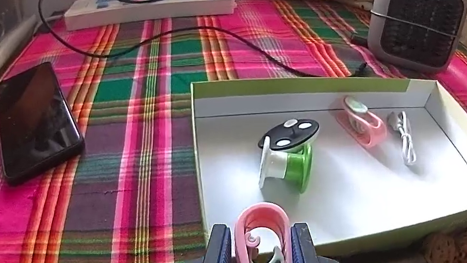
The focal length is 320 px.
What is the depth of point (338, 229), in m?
0.197
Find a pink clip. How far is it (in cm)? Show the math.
Location: (357, 119)
Edge pixels: (341, 103), (381, 142)
Apparent span = √((381 - 341)² + (142 - 103)²) = 56 px
Real span ≈ 4.6 cm
Depth = focal length · real span / apparent span = 320 · 4.6 / 56 = 26.3 cm
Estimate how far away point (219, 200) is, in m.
0.205
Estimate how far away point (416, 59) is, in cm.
34.9
